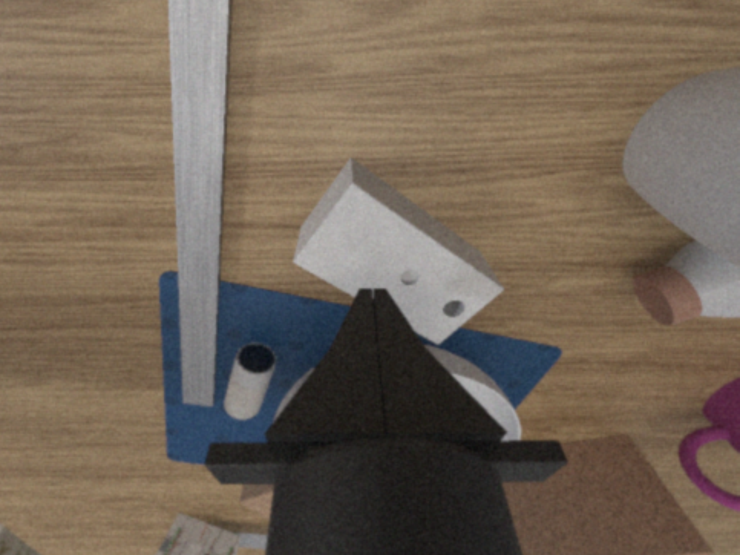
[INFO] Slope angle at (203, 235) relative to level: 0 deg
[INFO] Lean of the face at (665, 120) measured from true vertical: 9 deg
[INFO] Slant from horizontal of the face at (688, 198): 86 deg
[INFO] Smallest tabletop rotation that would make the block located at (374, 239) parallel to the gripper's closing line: 36 deg
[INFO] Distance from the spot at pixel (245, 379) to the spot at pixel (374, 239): 5.1 inches
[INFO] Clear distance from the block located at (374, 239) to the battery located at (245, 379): 3.4 inches
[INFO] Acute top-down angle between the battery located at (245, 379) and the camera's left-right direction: 68 deg
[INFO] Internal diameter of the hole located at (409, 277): 0.4 inches
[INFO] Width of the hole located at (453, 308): 0.4 inches
